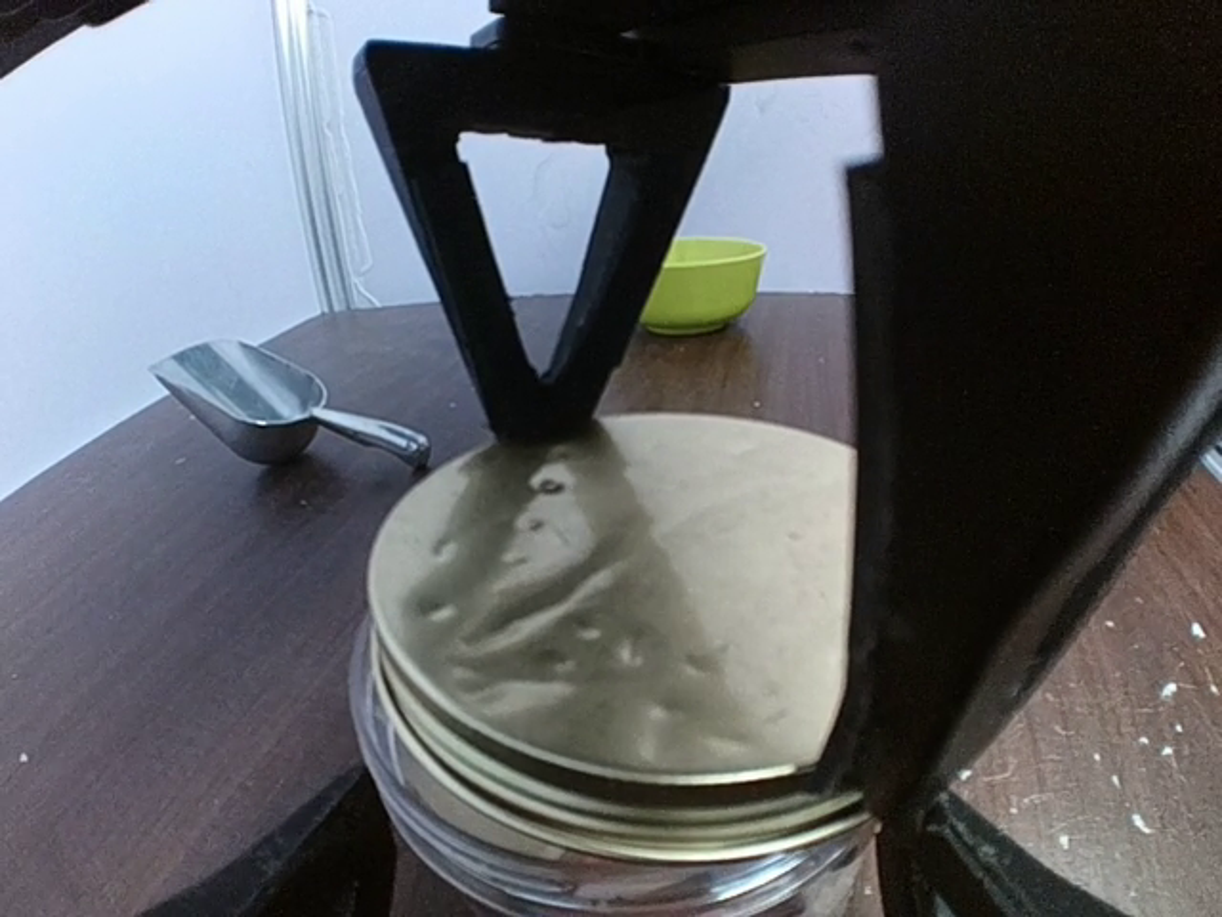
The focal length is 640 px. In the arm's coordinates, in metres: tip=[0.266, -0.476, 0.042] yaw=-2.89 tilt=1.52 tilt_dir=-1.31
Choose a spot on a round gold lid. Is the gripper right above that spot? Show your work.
Round gold lid: at (613, 602)
Going straight down, the gripper lands at: (634, 812)
Error right in the picture ~ 0.002 m
Error up in the picture ~ 0.000 m
Picture right, in the arm's axes = (cos(yaw), sin(yaw)) = (cos(-2.89), sin(-2.89)) = (-0.969, -0.249)
Picture up, in the arm's axes = (-sin(yaw), cos(yaw)) = (0.249, -0.969)
Move = error right * picture right + error up * picture up = 0.002 * (-0.969, -0.249) + 0.000 * (0.249, -0.969) = (-0.002, 0.000) m
Goal = tip + move = (0.266, -0.476) + (-0.002, 0.000) = (0.264, -0.476) m
Length of the move = sqrt((-0.002)**2 + 0.000**2) = 0.002 m
Lined up (within 0.02 m)? 0.002 < 0.02, so yes
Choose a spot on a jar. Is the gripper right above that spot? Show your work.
Jar: at (596, 705)
Going straight down, the gripper lands at: (634, 812)
Error right in the picture ~ 0.001 m
Error up in the picture ~ -0.017 m (measured parallel to the ground, though from here the point appears above the landing spot)
Picture right, in the arm's axes = (cos(yaw), sin(yaw)) = (cos(-2.89), sin(-2.89)) = (-0.969, -0.249)
Picture up, in the arm's axes = (-sin(yaw), cos(yaw)) = (0.249, -0.969)
Move = error right * picture right + error up * picture up = 0.001 * (-0.969, -0.249) + (-0.017) * (0.249, -0.969) = (-0.005, 0.016) m
Goal = tip + move = (0.266, -0.476) + (-0.005, 0.016) = (0.261, -0.460) m
Length of the move = sqrt((-0.005)**2 + 0.016**2) = 0.017 m
Lined up (within 0.02 m)? 0.017 < 0.02, so yes
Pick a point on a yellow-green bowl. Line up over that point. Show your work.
Yellow-green bowl: at (707, 285)
Going straight down, the gripper lands at: (634, 812)
Error right in the picture ~ 0.043 m
Error up in the picture ~ 0.330 m
Picture right, in the arm's axes = (cos(yaw), sin(yaw)) = (cos(-2.89), sin(-2.89)) = (-0.969, -0.249)
Picture up, in the arm's axes = (-sin(yaw), cos(yaw)) = (0.249, -0.969)
Move = error right * picture right + error up * picture up = 0.043 * (-0.969, -0.249) + 0.330 * (0.249, -0.969) = (0.041, -0.330) m
Goal = tip + move = (0.266, -0.476) + (0.041, -0.330) = (0.307, -0.806) m
Length of the move = sqrt(0.041**2 + (-0.330)**2) = 0.333 m
Lined up before moving (within 0.02 m)? 0.333 >= 0.02, so no
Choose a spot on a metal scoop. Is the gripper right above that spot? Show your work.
Metal scoop: at (260, 402)
Going straight down, the gripper lands at: (634, 812)
Error right in the picture ~ -0.198 m
Error up in the picture ~ 0.224 m
Picture right, in the arm's axes = (cos(yaw), sin(yaw)) = (cos(-2.89), sin(-2.89)) = (-0.969, -0.249)
Picture up, in the arm's axes = (-sin(yaw), cos(yaw)) = (0.249, -0.969)
Move = error right * picture right + error up * picture up = -0.198 * (-0.969, -0.249) + 0.224 * (0.249, -0.969) = (0.248, -0.168) m
Goal = tip + move = (0.266, -0.476) + (0.248, -0.168) = (0.514, -0.644) m
Length of the move = sqrt(0.248**2 + (-0.168)**2) = 0.300 m
Lined up (within 0.02 m)? 0.300 >= 0.02, so no
